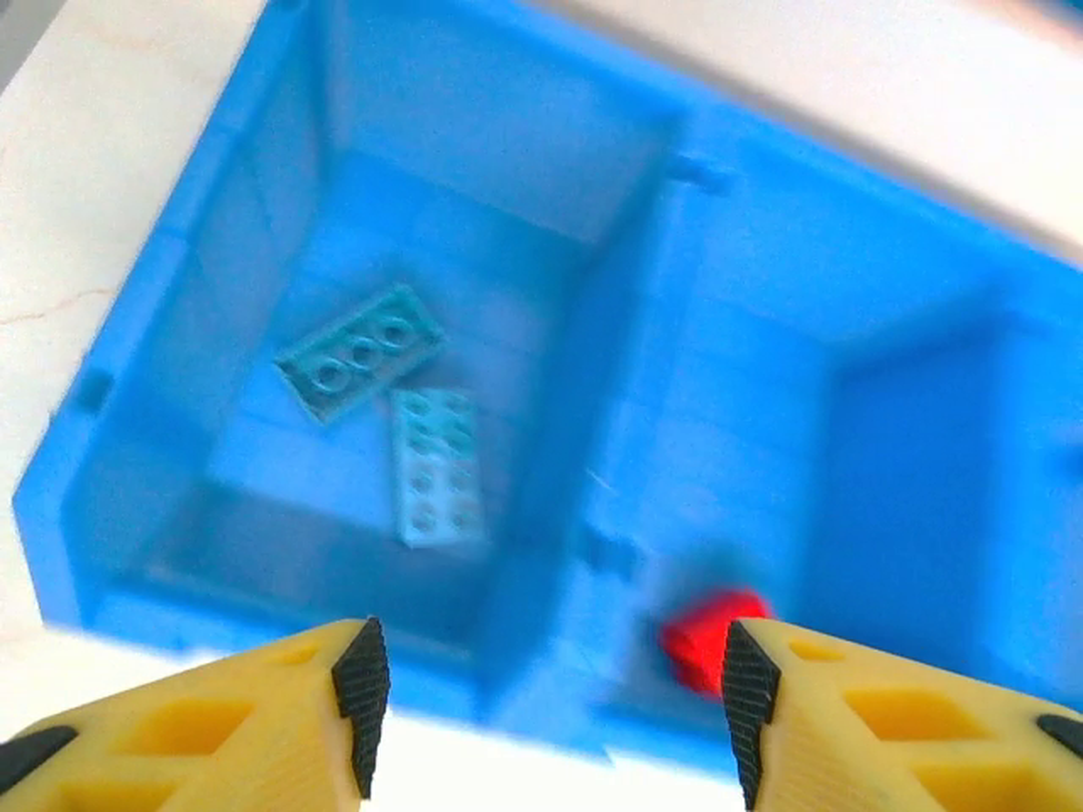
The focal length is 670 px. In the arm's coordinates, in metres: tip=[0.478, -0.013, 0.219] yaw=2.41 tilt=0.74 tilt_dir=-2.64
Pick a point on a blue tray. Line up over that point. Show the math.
Blue tray: pixel (119, 491)
Where the gripper would land: (415, 599)
Error right in the image ≈ -0.094 m
Error up in the image ≈ 0.034 m
Image right, in the arm's axes = (cos(yaw), sin(yaw)) = (cos(2.41), sin(2.41)) = (-0.744, 0.668)
Image up, in the arm's axes = (-sin(yaw), cos(yaw)) = (-0.668, -0.744)
Move = error right × image right + error up × image up = -0.094 × (-0.744, 0.668) + 0.034 × (-0.668, -0.744) = (0.047, -0.088) m
Target = tip + move = (0.478, -0.013) + (0.047, -0.088) = (0.525, -0.101) m
Distance to move = √(0.047² + (-0.088)²) = 0.100 m
Lined up before moving (within 0.02 m)? 0.100 ≥ 0.02, so no
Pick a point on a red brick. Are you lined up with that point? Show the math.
Red brick: pixel (703, 635)
Where the gripper would land: (415, 599)
Error right in the image ≈ 0.118 m
Error up in the image ≈ -0.016 m
Image right, in the arm's axes = (cos(yaw), sin(yaw)) = (cos(2.41), sin(2.41)) = (-0.744, 0.668)
Image up, in the arm's axes = (-sin(yaw), cos(yaw)) = (-0.668, -0.744)
Move = error right × image right + error up × image up = 0.118 × (-0.744, 0.668) + (-0.016) × (-0.668, -0.744) = (-0.077, 0.091) m
Target = tip + move = (0.478, -0.013) + (-0.077, 0.091) = (0.401, 0.078) m
Distance to move = √((-0.077)² + 0.091²) = 0.119 m
Lined up (within 0.02 m)? 0.119 ≥ 0.02, so no
